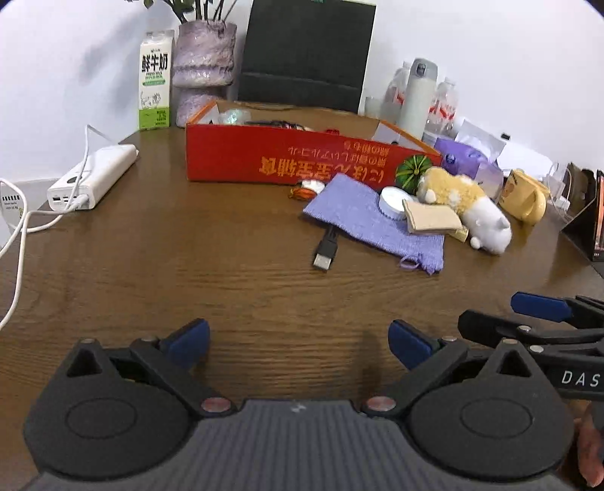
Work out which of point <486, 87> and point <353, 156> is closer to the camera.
point <353, 156>
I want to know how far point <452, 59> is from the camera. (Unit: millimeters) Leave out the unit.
544
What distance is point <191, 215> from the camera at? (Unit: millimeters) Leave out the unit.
251
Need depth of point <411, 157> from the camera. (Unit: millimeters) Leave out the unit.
321
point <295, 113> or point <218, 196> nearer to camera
point <218, 196>
